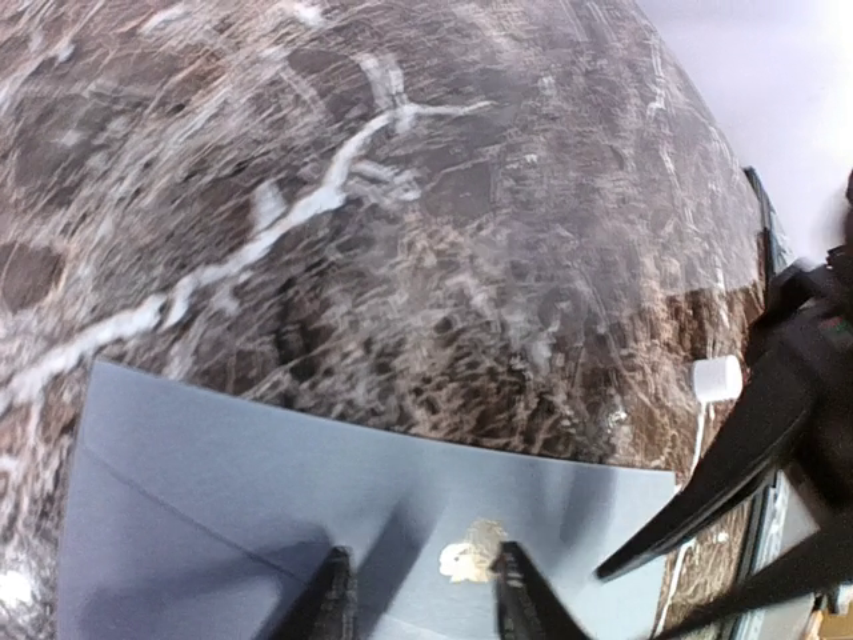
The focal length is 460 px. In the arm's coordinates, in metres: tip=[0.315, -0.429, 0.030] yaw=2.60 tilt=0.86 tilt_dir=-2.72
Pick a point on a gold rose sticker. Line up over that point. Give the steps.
Gold rose sticker: at (463, 560)
Spot straight below the gripper: (399, 554)
Error right in the picture ≈ 0.020 m
Error up in the picture ≈ -0.004 m
Picture right, in the arm's axes = (cos(yaw), sin(yaw)) = (cos(2.60), sin(2.60)) = (-0.857, 0.516)
Picture up, in the arm's axes = (-sin(yaw), cos(yaw)) = (-0.516, -0.857)
Move = error right · picture right + error up · picture up = 0.020 · (-0.857, 0.516) + (-0.004) · (-0.516, -0.857) = (-0.015, 0.014) m
Target = tip + move = (0.315, -0.429) + (-0.015, 0.014) = (0.300, -0.415) m
Length of the move = √((-0.015)² + 0.014²) = 0.021 m
Lined up before moving (within 0.02 m)? 0.021 ≥ 0.02, so no
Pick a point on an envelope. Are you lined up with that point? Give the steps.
Envelope: at (211, 500)
Spot straight below the gripper: (399, 554)
Error right in the picture ≈ -0.044 m
Error up in the picture ≈ 0.015 m
Picture right, in the arm's axes = (cos(yaw), sin(yaw)) = (cos(2.60), sin(2.60)) = (-0.857, 0.516)
Picture up, in the arm's axes = (-sin(yaw), cos(yaw)) = (-0.516, -0.857)
Move = error right · picture right + error up · picture up = -0.044 · (-0.857, 0.516) + 0.015 · (-0.516, -0.857) = (0.030, -0.036) m
Target = tip + move = (0.315, -0.429) + (0.030, -0.036) = (0.345, -0.465) m
Length of the move = √(0.030² + (-0.036)²) = 0.047 m
Lined up (within 0.02 m)? 0.047 ≥ 0.02, so no
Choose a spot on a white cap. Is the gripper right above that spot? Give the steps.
White cap: at (717, 379)
Spot straight below the gripper: (399, 554)
Error right in the picture ≈ 0.186 m
Error up in the picture ≈ 0.049 m
Picture right, in the arm's axes = (cos(yaw), sin(yaw)) = (cos(2.60), sin(2.60)) = (-0.857, 0.516)
Picture up, in the arm's axes = (-sin(yaw), cos(yaw)) = (-0.516, -0.857)
Move = error right · picture right + error up · picture up = 0.186 · (-0.857, 0.516) + 0.049 · (-0.516, -0.857) = (-0.185, 0.054) m
Target = tip + move = (0.315, -0.429) + (-0.185, 0.054) = (0.130, -0.375) m
Length of the move = √((-0.185)² + 0.054²) = 0.193 m
Lined up (within 0.02 m)? 0.193 ≥ 0.02, so no
